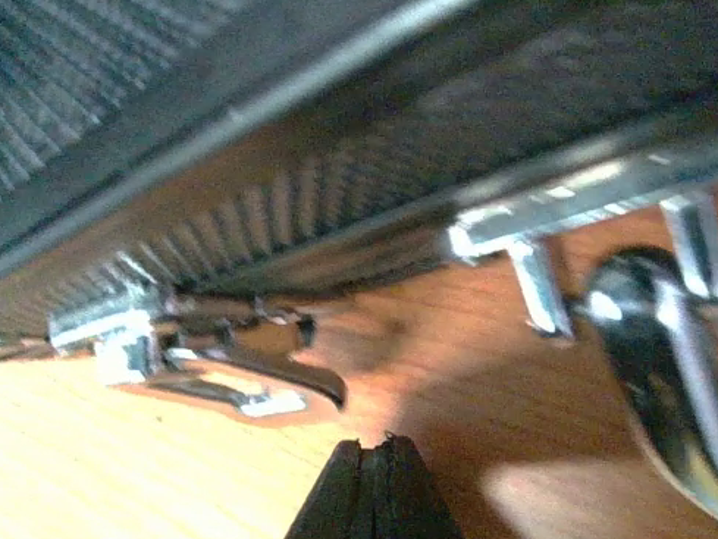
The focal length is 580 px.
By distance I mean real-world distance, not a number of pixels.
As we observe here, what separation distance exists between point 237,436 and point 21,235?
0.08m

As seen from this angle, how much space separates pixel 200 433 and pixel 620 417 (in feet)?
0.30

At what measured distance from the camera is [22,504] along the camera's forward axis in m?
0.18

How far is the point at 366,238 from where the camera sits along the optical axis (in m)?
0.07

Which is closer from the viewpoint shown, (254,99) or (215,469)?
(254,99)

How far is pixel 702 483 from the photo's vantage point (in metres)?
0.06

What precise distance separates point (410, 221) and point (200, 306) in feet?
0.10

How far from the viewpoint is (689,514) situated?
71 mm

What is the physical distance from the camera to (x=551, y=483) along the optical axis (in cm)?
8.2

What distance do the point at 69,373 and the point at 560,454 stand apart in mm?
145

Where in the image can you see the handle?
(690, 357)

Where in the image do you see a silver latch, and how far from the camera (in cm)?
[193, 347], 7.4 cm

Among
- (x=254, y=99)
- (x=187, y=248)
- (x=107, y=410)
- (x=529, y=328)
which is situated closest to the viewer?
(x=254, y=99)

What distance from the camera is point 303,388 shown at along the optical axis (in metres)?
0.09

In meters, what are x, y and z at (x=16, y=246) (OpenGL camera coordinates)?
(-0.032, 0.002, -0.054)

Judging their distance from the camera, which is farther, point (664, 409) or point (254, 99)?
point (664, 409)

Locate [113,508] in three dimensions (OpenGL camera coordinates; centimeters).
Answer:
(-6.5, -6.3, -15.2)

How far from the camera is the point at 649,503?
0.07m

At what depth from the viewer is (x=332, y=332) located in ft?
0.35
